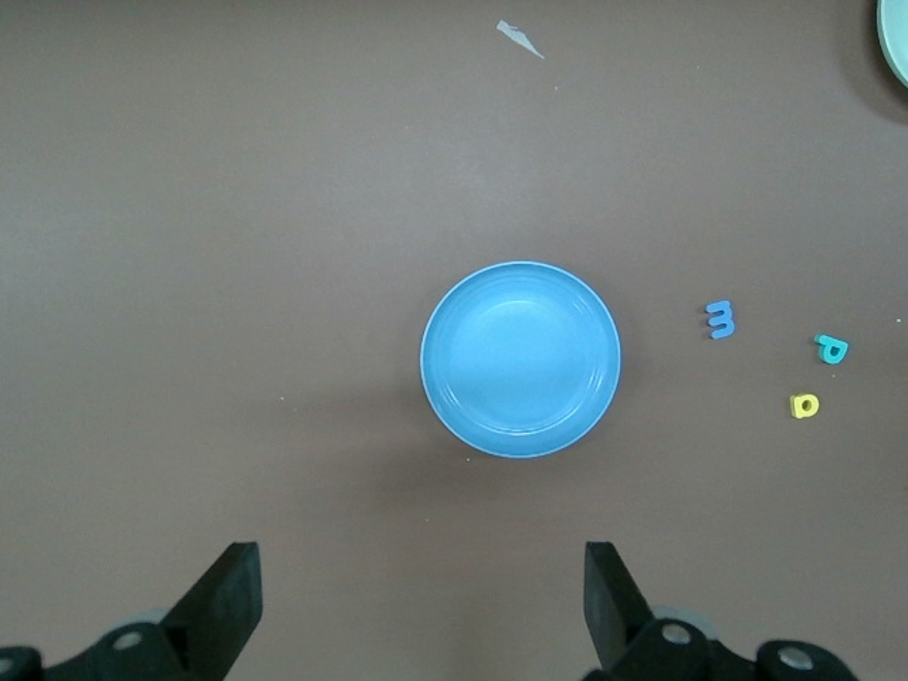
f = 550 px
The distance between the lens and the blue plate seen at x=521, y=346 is 56.0 cm.
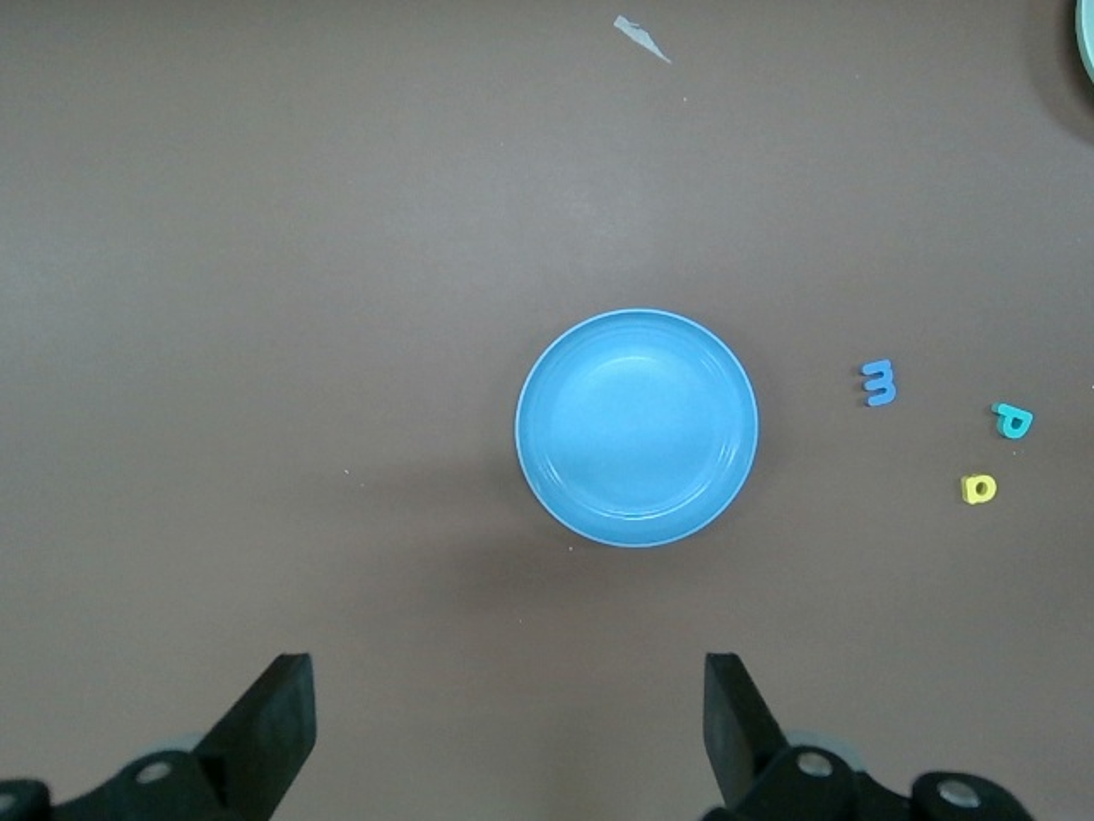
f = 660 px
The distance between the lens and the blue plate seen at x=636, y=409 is 55.7 cm.
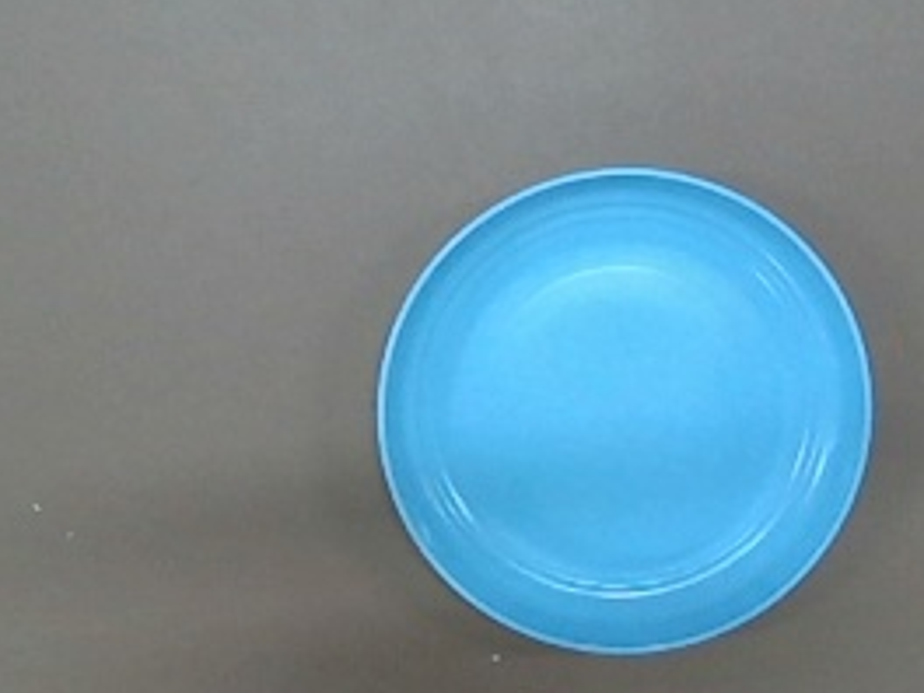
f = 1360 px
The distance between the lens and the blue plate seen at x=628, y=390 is 56.0 cm.
